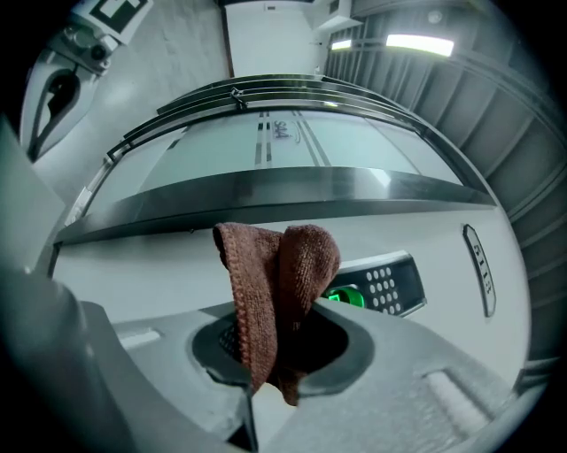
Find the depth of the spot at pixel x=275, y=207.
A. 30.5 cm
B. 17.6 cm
B

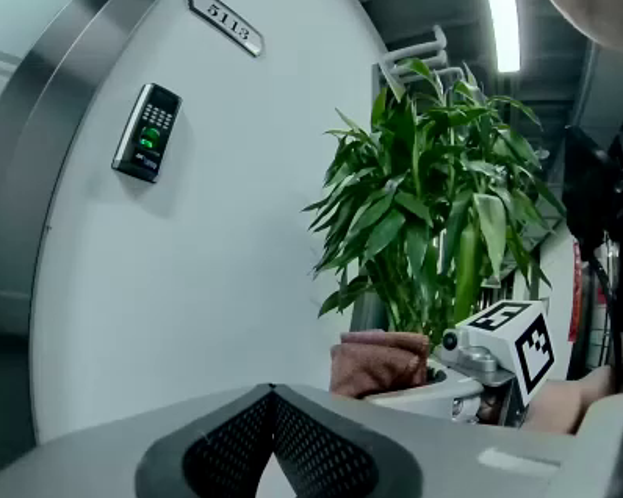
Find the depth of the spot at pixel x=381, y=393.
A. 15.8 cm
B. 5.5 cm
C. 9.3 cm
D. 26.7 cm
A

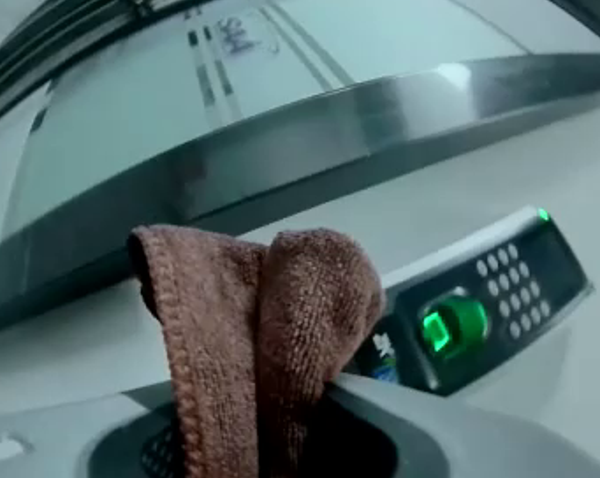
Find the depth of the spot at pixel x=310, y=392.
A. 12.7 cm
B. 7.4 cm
B

